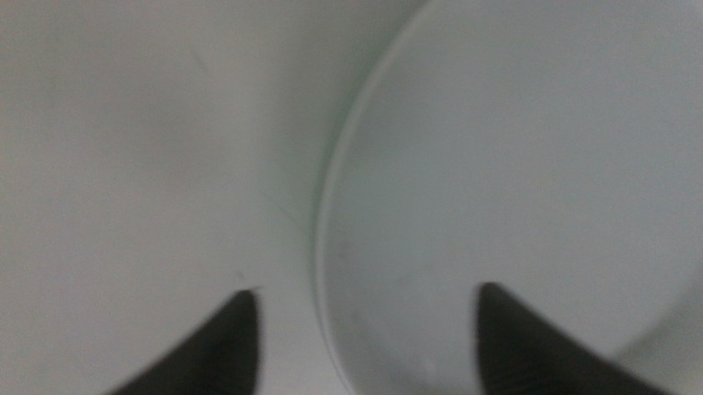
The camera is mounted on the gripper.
What's nearer the camera in this picture, the surface at (152, 170) or the surface at (510, 357)?
=> The surface at (510, 357).
How much distance separates the camera from the surface at (243, 337)?
=> ~10.0 cm.
Depth to the surface at (116, 195), please.
=> ~14.2 cm.
What's the distance to the bowl at pixel (527, 165) from the camera position?
=> ~17.5 cm.
